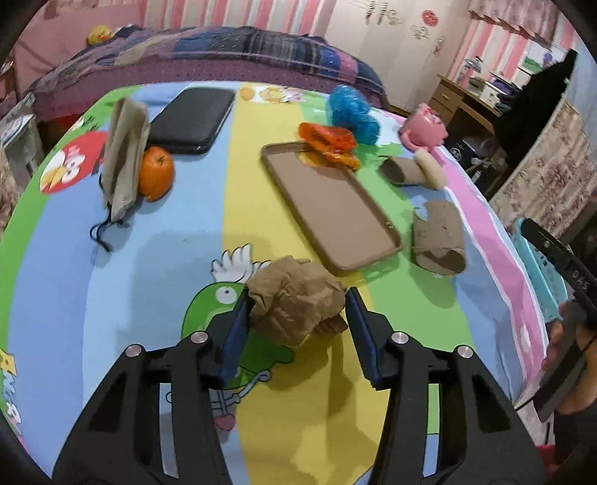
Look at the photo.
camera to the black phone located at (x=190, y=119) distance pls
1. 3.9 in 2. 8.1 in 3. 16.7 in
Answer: 2
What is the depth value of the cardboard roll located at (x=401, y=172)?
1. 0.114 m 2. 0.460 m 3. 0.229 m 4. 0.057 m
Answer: 3
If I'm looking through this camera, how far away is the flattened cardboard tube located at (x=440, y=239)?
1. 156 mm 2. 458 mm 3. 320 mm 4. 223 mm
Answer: 1
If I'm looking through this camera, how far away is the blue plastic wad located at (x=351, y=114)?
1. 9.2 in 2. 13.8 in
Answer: 1
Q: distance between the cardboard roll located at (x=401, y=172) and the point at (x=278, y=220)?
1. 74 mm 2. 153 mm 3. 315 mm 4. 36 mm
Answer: 2
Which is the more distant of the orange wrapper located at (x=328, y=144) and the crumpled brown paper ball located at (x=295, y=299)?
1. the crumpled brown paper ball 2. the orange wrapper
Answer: 2
